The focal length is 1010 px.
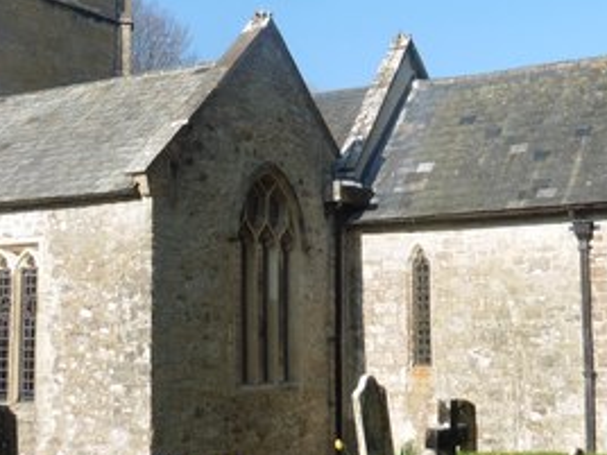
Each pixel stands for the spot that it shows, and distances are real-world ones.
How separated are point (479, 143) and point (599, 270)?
397 centimetres

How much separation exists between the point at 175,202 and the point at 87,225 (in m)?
1.50

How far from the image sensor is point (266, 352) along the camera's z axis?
17.2 metres

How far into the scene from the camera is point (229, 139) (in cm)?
1647

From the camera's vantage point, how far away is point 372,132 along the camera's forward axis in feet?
67.5

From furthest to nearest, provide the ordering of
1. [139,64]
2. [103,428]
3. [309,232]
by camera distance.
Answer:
1. [139,64]
2. [309,232]
3. [103,428]

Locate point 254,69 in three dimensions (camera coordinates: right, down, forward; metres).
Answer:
(-0.84, -2.73, 17.21)

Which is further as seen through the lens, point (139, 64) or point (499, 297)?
point (139, 64)

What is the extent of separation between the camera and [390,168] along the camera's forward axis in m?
20.0

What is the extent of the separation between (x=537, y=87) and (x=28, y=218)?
10504mm

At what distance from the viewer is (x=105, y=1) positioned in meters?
31.7

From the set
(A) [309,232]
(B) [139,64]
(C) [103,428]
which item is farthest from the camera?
(B) [139,64]

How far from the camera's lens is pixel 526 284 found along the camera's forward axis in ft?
56.9

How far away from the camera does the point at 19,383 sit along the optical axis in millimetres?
16203

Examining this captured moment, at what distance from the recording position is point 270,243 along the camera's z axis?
57.6ft

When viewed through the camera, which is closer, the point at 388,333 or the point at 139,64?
the point at 388,333

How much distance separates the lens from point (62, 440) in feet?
50.6

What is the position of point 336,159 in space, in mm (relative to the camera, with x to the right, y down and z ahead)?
(628, -1319, 19403)

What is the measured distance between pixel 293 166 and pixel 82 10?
607 inches

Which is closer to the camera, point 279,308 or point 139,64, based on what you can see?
point 279,308

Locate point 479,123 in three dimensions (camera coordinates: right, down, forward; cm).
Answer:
(354, -211, 2031)

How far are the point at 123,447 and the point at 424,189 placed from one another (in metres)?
7.49

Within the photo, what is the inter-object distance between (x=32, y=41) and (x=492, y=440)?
18.6 metres
